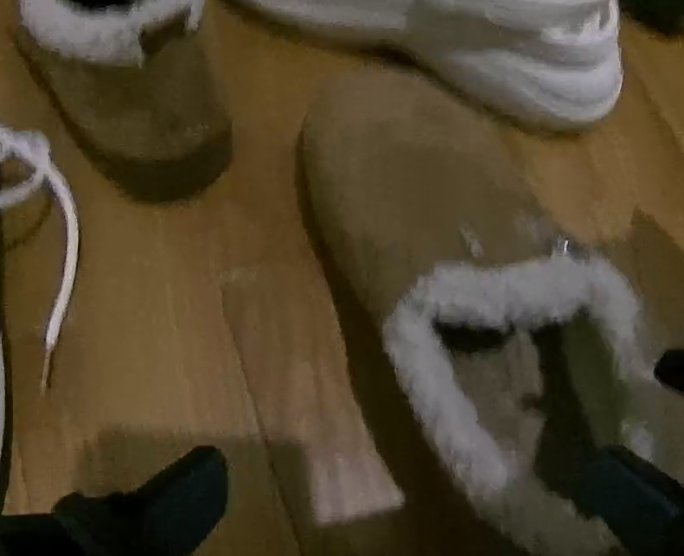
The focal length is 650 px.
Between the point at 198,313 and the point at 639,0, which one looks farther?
the point at 639,0

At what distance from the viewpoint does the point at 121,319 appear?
0.240m

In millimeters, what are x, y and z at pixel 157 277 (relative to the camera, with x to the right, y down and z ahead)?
(-72, -1, 247)

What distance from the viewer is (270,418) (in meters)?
0.227

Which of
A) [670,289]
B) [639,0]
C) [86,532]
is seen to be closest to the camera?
[86,532]

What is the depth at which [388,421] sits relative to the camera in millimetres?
230

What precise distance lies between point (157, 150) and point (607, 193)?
0.652ft

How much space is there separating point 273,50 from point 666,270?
0.688 feet

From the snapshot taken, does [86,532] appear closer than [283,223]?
Yes

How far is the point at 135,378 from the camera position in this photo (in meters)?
0.231

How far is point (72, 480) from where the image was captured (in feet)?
0.698

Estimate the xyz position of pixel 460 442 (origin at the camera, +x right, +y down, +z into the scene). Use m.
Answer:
(0.031, 0.043, 0.164)

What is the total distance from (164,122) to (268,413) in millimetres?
113

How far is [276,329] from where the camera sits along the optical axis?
24.1cm

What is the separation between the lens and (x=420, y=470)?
0.223 meters

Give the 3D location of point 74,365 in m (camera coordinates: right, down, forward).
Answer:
(-0.103, 0.032, 0.233)

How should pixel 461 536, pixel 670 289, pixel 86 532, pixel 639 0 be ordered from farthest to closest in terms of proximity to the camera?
pixel 639 0 > pixel 670 289 > pixel 461 536 > pixel 86 532

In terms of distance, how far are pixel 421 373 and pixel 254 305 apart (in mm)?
92

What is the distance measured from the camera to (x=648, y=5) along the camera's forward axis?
33.1cm

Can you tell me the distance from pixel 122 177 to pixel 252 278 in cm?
7.0

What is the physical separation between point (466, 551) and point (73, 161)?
0.743 feet

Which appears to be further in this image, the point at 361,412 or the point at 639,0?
the point at 639,0

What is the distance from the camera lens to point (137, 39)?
19.9cm
